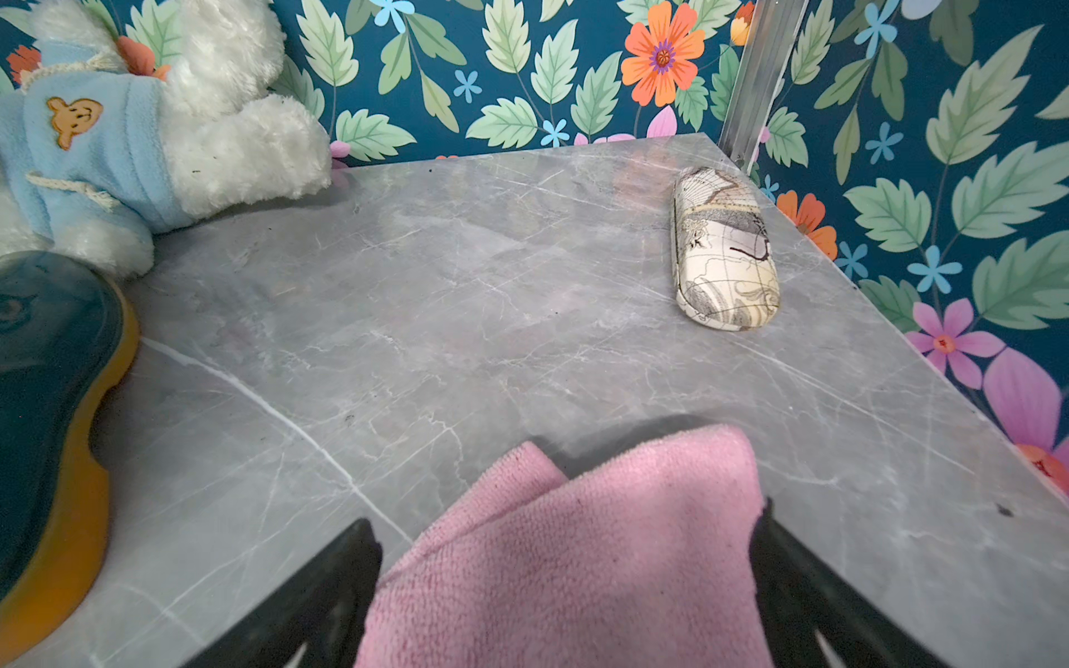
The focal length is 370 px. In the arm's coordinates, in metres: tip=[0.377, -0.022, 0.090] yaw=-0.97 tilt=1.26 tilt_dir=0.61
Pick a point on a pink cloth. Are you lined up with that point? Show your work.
Pink cloth: pixel (592, 571)
Spot straight below the gripper: (555, 587)
Offset right in the image ≈ 0.012 m
Offset up in the image ≈ 0.004 m
Image right, in the arm's axes = (cos(yaw), sin(yaw)) = (cos(-0.97), sin(-0.97)) = (0.565, -0.825)
Image up, in the arm's axes = (-sin(yaw), cos(yaw)) = (0.825, 0.565)
Move = offset right · image right + offset up · image up = 0.012 · (0.565, -0.825) + 0.004 · (0.825, 0.565) = (0.010, -0.008) m
Target = tip + move = (0.377, -0.022) + (0.010, -0.008) = (0.387, -0.030) m
Distance to move = √(0.010² + (-0.008)²) = 0.013 m
Lined up (within 0.02 m)? 0.013 < 0.02, so yes
